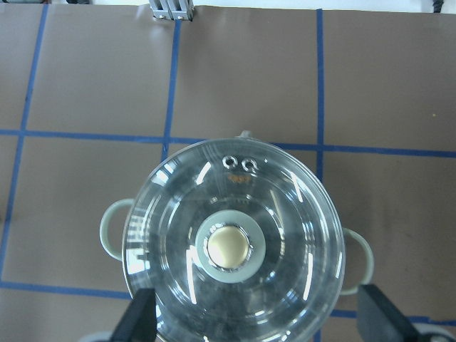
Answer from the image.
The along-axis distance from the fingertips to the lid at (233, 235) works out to 15 cm.
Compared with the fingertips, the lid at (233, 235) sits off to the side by 1 cm left.
